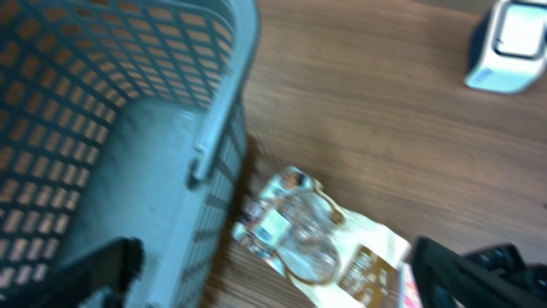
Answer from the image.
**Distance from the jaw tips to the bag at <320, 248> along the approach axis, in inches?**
Roughly 9.2 inches.

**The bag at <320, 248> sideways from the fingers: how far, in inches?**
2.7 inches to the right.

